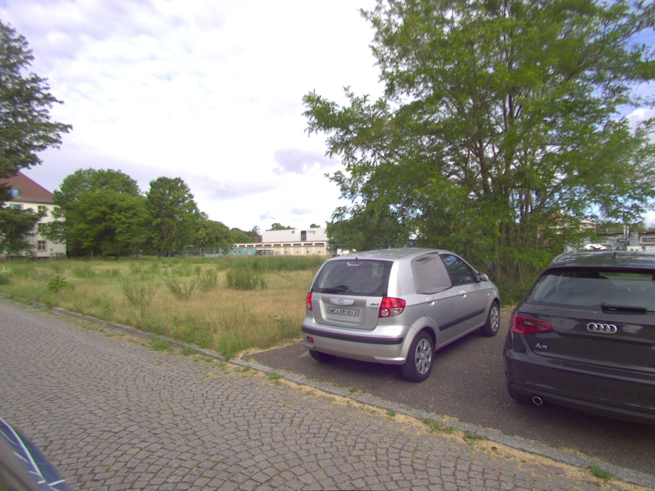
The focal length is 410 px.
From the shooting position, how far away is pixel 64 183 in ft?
266

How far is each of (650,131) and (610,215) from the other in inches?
122

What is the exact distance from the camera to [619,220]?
33.7 ft

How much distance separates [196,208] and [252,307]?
165ft

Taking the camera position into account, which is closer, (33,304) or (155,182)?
(33,304)

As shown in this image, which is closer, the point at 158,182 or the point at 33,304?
the point at 33,304

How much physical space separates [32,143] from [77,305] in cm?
5183

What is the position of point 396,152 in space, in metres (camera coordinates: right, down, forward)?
(1.70, -2.21, 9.89)

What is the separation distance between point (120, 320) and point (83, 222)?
6572 cm

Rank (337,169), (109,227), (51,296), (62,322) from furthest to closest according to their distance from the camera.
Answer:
(109,227), (51,296), (337,169), (62,322)

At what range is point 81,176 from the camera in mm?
81670

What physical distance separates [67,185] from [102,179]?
6831 millimetres

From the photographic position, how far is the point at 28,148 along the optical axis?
173 ft

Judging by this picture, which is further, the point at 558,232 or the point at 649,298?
the point at 558,232

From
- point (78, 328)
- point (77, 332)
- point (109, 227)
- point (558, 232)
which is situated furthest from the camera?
point (109, 227)

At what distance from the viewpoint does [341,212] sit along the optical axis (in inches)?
399

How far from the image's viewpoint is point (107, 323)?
8.96 m

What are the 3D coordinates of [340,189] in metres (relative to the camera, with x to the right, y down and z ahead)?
(0.43, -1.69, 12.57)

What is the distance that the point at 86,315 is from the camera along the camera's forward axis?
10018 mm

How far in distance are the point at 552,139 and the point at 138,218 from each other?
6444 cm

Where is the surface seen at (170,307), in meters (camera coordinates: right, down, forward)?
(-4.00, 1.55, 10.69)

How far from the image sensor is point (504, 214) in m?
8.24

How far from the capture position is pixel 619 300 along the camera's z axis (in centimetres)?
297
